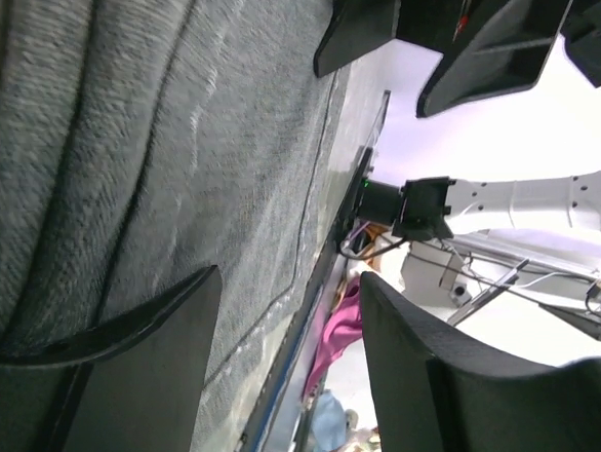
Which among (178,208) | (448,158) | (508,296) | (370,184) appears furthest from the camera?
(508,296)

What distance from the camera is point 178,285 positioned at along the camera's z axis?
122mm

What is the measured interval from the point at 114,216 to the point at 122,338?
0.097 ft

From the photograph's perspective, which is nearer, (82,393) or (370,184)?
(82,393)

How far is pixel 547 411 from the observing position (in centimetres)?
4.0

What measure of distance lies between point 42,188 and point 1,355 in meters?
0.032

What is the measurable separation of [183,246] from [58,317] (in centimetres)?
5.0

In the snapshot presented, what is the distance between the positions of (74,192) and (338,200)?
427 millimetres

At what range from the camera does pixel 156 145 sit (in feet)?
0.334

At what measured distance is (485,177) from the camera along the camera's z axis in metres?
0.844

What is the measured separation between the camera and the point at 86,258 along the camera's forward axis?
8.9 cm

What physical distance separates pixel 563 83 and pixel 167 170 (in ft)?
2.570

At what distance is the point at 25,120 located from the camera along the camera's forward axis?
0.221 feet

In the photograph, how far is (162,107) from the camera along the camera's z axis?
0.329 ft

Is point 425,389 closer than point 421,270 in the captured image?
Yes

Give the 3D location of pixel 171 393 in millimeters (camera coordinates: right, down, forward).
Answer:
(-32, 42, 100)

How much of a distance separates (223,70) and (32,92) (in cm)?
6.6

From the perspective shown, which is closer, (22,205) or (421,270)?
(22,205)

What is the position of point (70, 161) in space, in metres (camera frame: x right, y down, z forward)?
(-0.044, -0.012, 0.077)

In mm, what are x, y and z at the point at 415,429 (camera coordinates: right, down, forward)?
(21, 38, 74)

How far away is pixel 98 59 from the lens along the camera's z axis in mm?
78

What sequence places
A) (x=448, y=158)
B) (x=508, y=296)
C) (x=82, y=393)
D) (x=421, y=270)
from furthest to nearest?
(x=421, y=270), (x=508, y=296), (x=448, y=158), (x=82, y=393)

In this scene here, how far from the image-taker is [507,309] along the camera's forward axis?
0.961 m
